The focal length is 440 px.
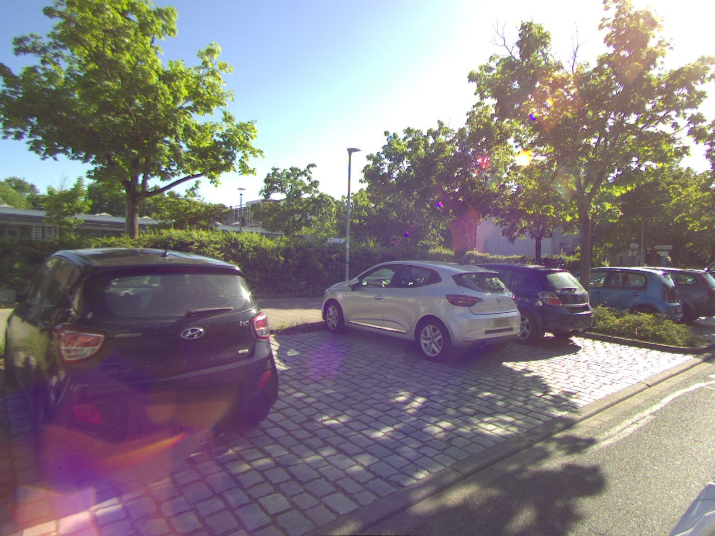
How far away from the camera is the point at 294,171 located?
1341 inches

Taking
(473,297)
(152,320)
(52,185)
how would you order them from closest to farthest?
1. (152,320)
2. (473,297)
3. (52,185)

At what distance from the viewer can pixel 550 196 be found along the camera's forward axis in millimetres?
10398

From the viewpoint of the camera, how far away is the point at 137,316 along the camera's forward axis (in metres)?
3.01

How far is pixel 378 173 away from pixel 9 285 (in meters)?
16.6

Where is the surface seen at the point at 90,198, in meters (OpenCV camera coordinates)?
(-16.36, -4.09, 27.59)

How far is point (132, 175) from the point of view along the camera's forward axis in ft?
40.2

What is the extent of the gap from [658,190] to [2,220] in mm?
53658

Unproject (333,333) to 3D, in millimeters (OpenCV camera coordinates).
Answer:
(-452, 1189, 8360)

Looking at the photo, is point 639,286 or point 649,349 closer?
point 649,349

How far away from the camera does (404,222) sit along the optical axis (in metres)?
42.3

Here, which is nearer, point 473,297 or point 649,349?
point 473,297

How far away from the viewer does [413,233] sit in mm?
40693

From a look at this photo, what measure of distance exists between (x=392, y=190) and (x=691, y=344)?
14.8m

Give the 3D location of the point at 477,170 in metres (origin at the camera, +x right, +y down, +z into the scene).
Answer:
(5.15, -3.98, 18.75)

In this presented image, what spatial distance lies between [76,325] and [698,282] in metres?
14.0

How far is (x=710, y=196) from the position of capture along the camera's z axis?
1672cm

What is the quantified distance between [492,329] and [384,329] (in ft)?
6.08

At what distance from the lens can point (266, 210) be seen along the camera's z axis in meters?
32.5

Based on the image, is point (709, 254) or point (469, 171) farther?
point (709, 254)

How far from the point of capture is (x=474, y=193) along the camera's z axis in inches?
750

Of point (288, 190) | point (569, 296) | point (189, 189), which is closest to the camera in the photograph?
point (569, 296)

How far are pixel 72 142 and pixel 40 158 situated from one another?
0.92 metres
